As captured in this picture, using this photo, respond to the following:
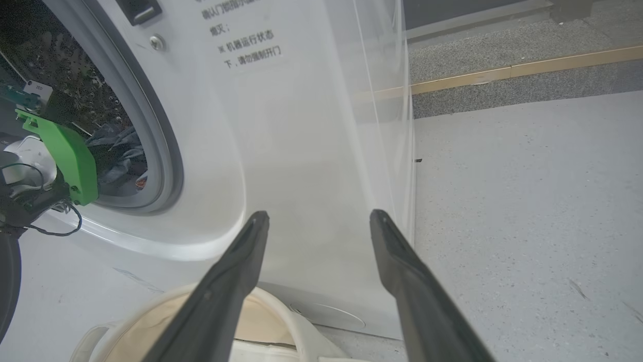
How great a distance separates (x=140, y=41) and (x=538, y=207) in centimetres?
64.9

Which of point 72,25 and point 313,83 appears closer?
point 313,83

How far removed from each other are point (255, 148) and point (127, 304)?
0.766 metres

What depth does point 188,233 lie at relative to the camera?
320mm

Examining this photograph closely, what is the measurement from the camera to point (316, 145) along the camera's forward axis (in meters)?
0.138

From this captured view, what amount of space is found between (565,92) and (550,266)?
53.8 centimetres

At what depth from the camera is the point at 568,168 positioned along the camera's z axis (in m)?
0.532

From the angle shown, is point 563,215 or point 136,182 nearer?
point 136,182

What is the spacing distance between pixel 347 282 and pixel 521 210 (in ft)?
1.450

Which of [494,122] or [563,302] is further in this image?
[494,122]

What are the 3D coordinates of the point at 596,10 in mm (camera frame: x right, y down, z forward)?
(816, -508, 698)

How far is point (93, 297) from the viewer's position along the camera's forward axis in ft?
2.347

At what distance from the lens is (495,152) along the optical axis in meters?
0.621

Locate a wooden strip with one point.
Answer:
(532,68)

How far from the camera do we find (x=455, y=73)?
28.19 inches

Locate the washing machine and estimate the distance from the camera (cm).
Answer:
(279, 151), 14.8 cm

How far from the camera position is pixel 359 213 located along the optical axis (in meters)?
0.173

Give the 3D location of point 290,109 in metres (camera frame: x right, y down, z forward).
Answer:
(-0.015, -0.035, 0.126)

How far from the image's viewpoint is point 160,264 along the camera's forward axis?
0.387 meters
